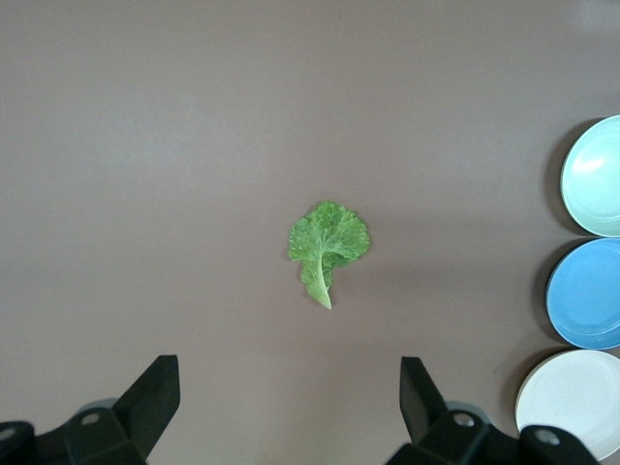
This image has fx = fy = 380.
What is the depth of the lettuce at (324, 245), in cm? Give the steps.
Real size ≈ 14.2 cm
Edge pixels: (302, 281), (348, 209)
Size in pixels = √((348 − 302)² + (281 − 209)²) = 85 px
Distance = focal length × real size / size in pixels = 380 × 14.2 / 85 = 63.5 cm
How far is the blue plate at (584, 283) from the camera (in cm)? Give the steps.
Real size ≈ 18.4 cm
Edge pixels: (583, 245), (583, 347)
Size in pixels = 347 − 245 = 102 px
Distance = focal length × real size / size in pixels = 380 × 18.4 / 102 = 68.5 cm
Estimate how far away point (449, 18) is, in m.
0.581
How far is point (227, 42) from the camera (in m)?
0.573
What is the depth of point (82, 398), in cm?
65.0
